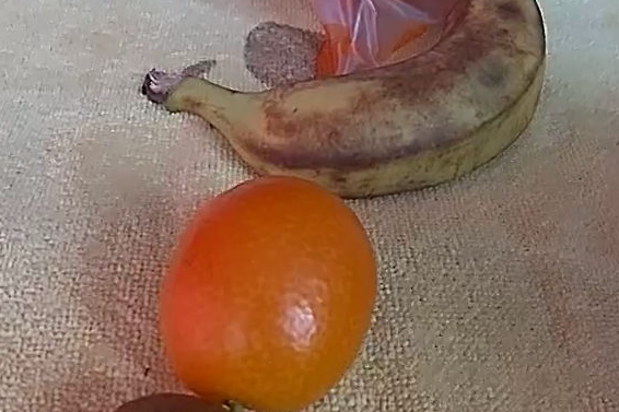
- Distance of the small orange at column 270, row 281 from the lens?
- About 0.102 m
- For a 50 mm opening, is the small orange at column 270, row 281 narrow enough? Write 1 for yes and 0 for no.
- 1
